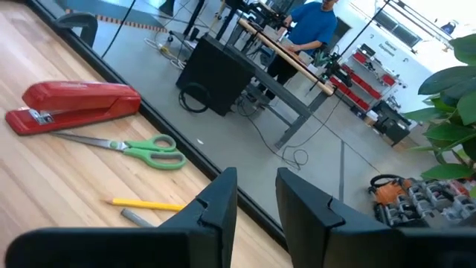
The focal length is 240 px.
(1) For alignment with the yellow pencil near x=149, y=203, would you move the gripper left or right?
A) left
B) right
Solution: A
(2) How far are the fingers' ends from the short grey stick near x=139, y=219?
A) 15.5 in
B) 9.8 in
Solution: B
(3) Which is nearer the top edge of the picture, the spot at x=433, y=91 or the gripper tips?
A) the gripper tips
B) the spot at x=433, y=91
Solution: B
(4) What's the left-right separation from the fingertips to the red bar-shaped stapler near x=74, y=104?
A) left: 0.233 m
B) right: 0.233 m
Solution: A
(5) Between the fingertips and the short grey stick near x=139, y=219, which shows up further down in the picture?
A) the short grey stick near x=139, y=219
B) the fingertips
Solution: A
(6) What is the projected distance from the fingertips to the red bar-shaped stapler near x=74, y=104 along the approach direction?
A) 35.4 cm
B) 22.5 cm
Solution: B
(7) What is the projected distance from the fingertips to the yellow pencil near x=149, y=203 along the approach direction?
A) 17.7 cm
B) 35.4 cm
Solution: A
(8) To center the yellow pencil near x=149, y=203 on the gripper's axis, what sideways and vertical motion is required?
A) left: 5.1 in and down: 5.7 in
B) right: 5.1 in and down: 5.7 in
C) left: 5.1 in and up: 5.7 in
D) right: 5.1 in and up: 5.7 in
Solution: A
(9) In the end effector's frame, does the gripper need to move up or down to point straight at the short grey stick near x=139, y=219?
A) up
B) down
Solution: B
